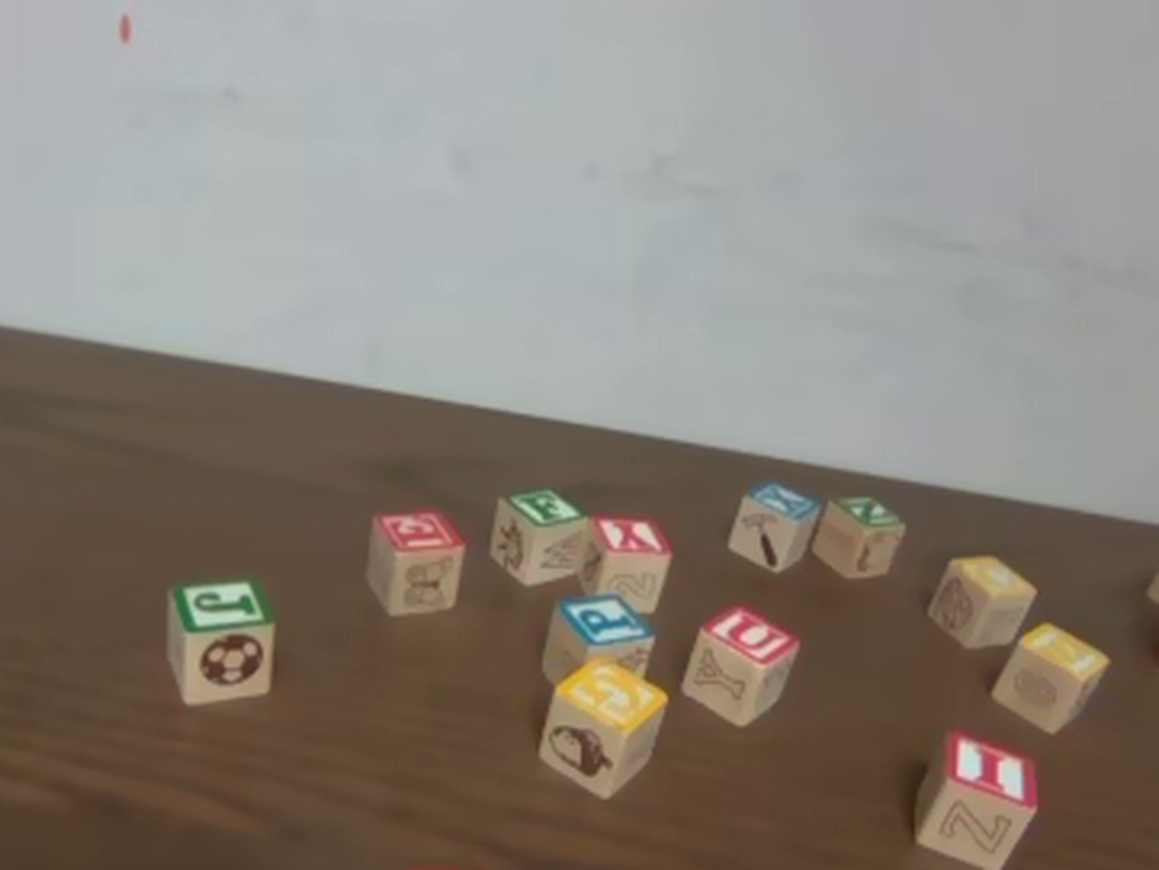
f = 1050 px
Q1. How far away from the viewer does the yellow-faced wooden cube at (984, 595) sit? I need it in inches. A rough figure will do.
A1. 18 inches.

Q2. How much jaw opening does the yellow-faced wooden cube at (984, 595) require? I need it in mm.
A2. 38 millimetres.

